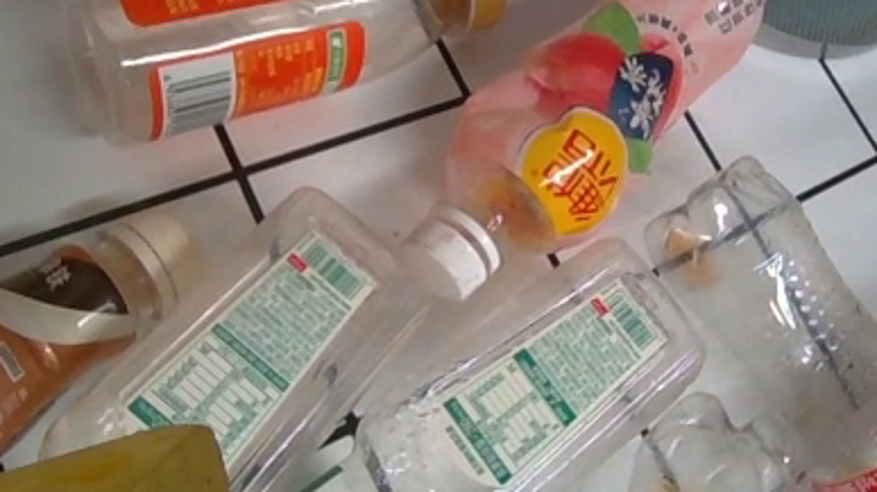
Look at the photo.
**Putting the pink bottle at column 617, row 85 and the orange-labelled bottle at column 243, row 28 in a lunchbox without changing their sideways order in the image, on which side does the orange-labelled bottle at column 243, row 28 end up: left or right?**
left

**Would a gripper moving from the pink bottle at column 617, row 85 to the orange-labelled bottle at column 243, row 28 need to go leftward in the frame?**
yes

